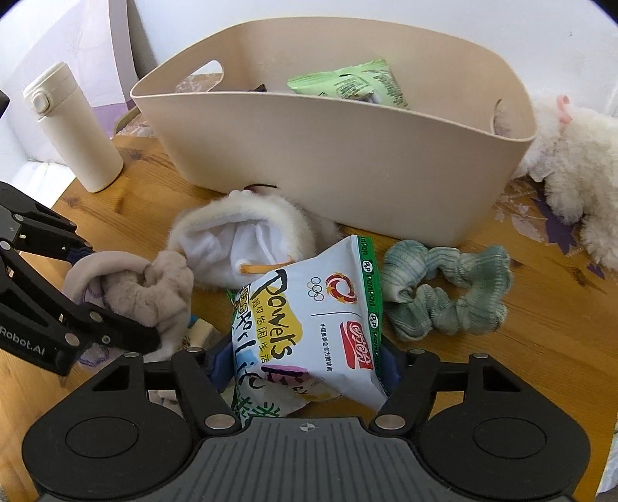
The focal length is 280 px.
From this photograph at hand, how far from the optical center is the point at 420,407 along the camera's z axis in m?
0.062

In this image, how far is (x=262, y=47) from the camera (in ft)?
0.866

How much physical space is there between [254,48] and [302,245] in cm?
27.0

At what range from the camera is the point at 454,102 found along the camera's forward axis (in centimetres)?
23.8

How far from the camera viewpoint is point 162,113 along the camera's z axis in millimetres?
164

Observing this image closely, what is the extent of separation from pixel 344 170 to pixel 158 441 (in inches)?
6.11

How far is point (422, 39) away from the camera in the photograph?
0.657 feet

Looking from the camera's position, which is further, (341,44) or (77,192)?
(77,192)

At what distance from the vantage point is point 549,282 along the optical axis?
0.602ft

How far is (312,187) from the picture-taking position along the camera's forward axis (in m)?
0.185

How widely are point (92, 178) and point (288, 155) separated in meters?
0.279

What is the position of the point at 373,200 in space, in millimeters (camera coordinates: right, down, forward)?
(42, -45, 175)

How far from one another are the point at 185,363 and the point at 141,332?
0.074m

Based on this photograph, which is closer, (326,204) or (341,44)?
(326,204)

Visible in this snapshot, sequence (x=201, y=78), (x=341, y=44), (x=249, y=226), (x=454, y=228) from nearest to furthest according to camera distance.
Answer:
1. (x=454, y=228)
2. (x=249, y=226)
3. (x=341, y=44)
4. (x=201, y=78)

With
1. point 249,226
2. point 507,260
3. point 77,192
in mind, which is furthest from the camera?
point 77,192

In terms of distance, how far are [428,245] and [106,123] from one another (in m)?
0.693

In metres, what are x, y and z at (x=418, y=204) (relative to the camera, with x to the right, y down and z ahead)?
(0.067, -0.041, 0.162)

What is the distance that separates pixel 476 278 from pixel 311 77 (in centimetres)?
21.1

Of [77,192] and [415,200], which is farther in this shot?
[77,192]

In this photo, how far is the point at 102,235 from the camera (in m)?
0.253

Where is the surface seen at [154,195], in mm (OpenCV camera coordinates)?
(-162, -81, 269)

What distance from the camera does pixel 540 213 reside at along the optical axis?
0.710ft
